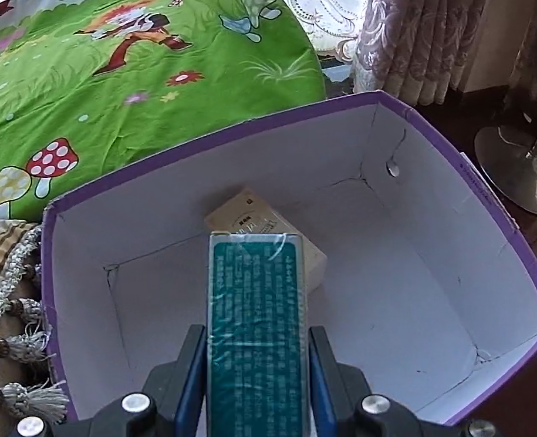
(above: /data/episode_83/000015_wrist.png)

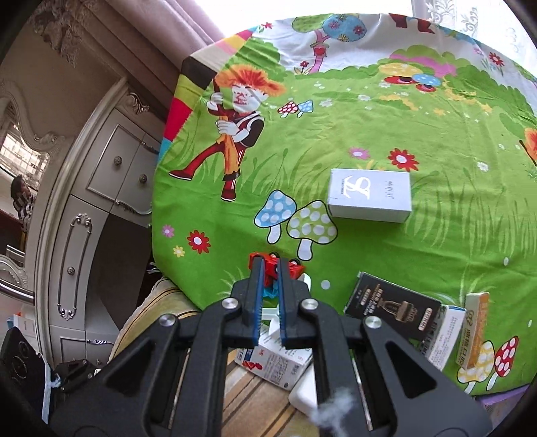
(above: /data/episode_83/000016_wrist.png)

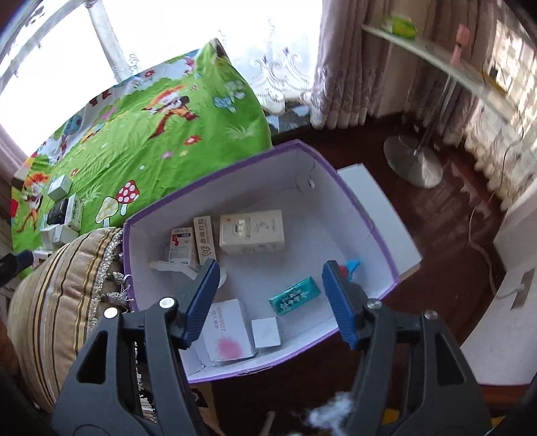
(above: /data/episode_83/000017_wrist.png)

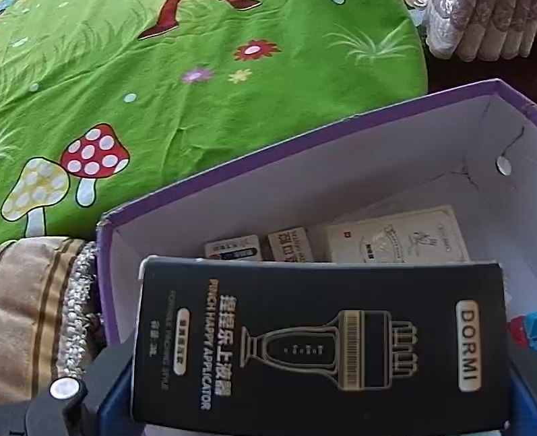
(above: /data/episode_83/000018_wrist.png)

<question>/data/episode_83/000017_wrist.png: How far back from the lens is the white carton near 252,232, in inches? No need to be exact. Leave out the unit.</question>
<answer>12</answer>
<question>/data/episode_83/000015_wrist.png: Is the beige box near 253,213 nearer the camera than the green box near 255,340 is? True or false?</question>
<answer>False.</answer>
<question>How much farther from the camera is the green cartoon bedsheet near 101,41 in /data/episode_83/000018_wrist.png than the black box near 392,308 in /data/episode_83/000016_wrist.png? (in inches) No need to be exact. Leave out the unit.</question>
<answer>8</answer>
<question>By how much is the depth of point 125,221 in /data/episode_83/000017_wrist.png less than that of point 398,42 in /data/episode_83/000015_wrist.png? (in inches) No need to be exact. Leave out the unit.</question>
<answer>25</answer>
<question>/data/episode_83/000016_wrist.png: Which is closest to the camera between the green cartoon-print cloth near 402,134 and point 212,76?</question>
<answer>green cartoon-print cloth near 402,134</answer>
